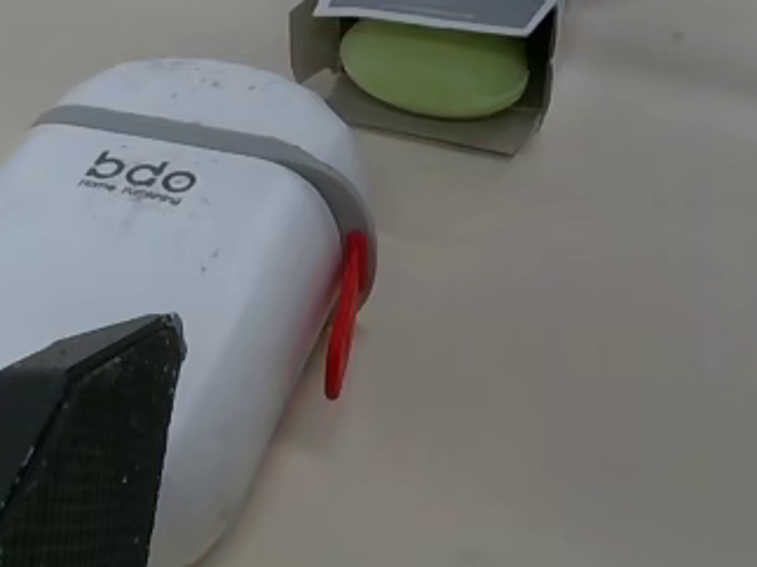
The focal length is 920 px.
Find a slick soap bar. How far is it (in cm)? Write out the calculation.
Position in the image: (434, 73)
Endpoints: (340, 60), (526, 85)
Size in pixels = √((526 - 340)² + (85 - 60)²) = 188 px
Real size ≈ 5.0 cm
Depth = focal length × real size / size in pixels = 920 × 5.0 / 188 = 24.5 cm
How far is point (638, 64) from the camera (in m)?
0.29
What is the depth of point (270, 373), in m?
0.15
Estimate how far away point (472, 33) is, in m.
0.24
